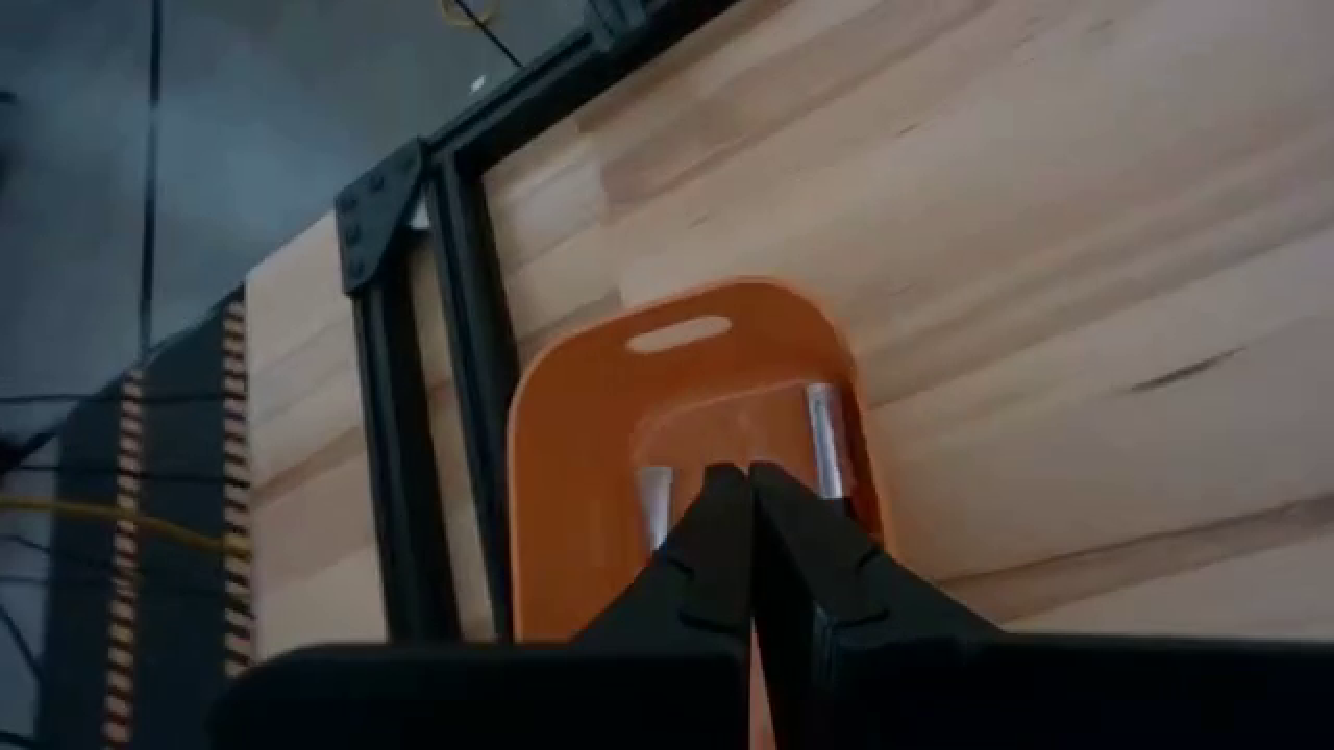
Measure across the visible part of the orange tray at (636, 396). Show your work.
True span ≈ 11.4 cm
Opposite edges: (511, 501), (859, 392)
Apparent span = √((859 − 511)² + (501 − 392)²) = 365 px
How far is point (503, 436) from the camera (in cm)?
26.5
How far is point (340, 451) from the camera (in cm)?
33.5
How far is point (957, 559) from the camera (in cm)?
19.6
